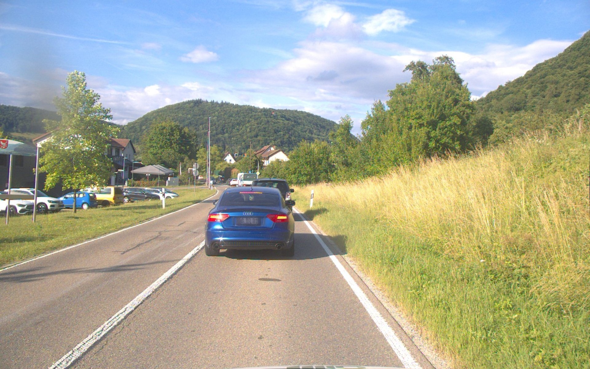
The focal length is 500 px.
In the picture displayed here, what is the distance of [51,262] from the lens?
8893 millimetres

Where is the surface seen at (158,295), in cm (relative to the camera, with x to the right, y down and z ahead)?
(-189, 145, 663)

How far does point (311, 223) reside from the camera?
18504mm

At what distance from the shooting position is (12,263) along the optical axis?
9238mm

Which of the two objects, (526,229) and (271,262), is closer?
(526,229)

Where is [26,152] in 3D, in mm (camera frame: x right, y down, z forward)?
(-11672, -1183, 21167)

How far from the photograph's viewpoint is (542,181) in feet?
38.1

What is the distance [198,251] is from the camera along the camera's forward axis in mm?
10590

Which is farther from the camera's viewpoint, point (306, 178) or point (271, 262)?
point (306, 178)

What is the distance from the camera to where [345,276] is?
8109 millimetres

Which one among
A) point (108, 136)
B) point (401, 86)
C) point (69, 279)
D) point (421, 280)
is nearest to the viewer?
point (421, 280)

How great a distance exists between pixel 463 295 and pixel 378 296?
146 centimetres

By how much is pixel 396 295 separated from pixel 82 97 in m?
27.8

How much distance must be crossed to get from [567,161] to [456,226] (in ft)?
14.1

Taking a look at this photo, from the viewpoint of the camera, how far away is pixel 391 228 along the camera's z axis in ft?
42.2

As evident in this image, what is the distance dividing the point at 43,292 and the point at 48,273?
5.25 feet

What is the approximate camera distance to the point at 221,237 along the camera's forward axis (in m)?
9.21

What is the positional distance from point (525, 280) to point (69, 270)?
23.6 ft

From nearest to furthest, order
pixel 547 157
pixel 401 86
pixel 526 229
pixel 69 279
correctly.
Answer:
pixel 69 279 < pixel 526 229 < pixel 547 157 < pixel 401 86

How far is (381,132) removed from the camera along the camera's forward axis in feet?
110

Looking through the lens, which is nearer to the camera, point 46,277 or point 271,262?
point 46,277

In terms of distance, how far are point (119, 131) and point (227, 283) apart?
80.4ft

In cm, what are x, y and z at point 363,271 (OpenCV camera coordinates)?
(112, 150, 869)
